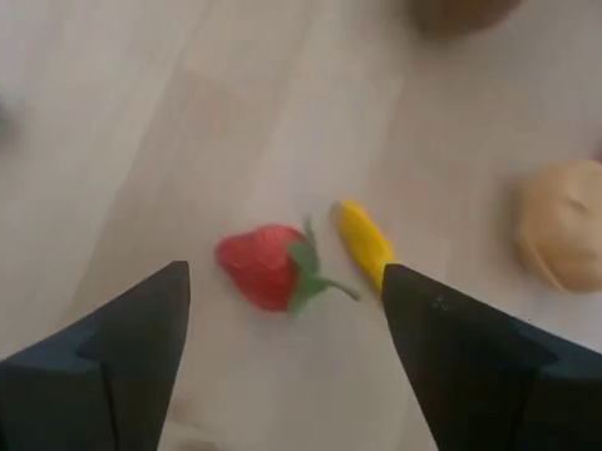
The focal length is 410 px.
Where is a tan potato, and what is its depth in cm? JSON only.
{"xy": [580, 238], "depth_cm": 15.8}
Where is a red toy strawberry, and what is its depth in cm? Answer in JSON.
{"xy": [267, 257], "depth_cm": 14.4}
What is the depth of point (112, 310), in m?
0.08
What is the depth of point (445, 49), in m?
0.19
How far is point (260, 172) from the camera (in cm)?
16.9
